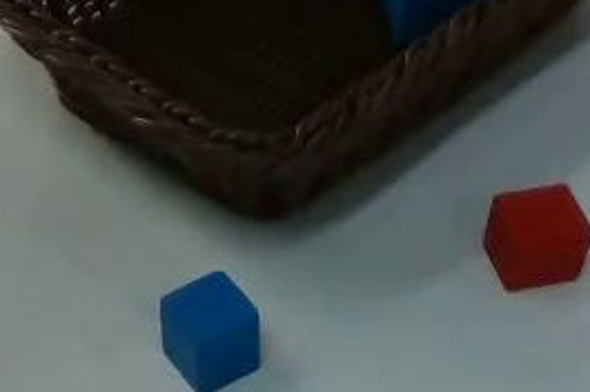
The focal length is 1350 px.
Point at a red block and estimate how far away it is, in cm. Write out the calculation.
Pixel: (539, 230)
Edge pixels: (529, 191), (546, 283)
Apparent size = sqrt((546 - 529)**2 + (283 - 191)**2) = 94 px
Real size ~ 3.6 cm
Distance from the camera = focal length * real size / apparent size = 1350 * 3.6 / 94 = 51.7 cm
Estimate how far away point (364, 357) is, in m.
0.513
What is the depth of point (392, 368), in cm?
50.9
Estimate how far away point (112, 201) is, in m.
0.575
